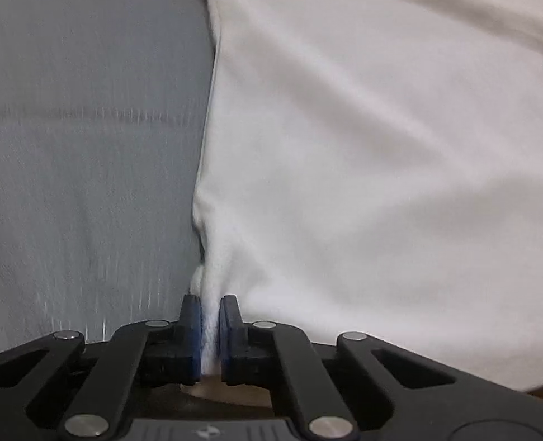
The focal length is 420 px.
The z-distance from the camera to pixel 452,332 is 20.2 cm.
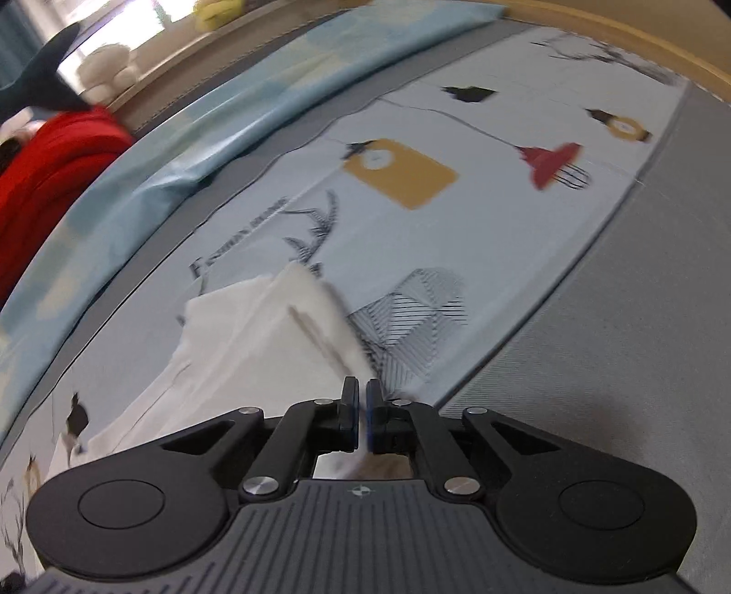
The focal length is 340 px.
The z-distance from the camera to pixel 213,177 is 41.0 cm.
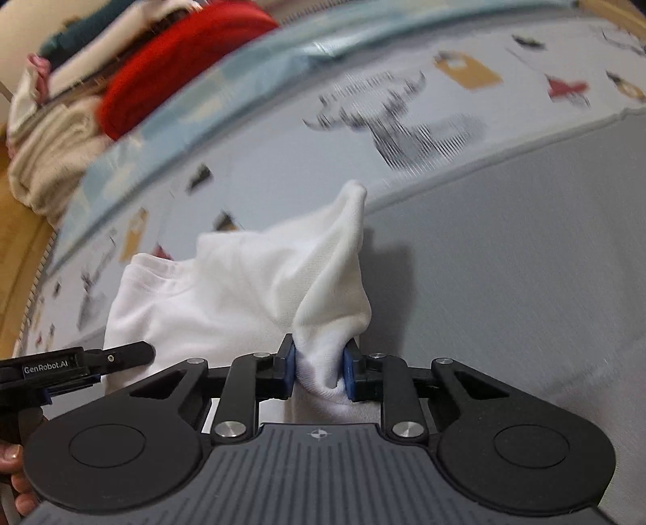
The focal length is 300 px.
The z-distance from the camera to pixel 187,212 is 42.1 cm.
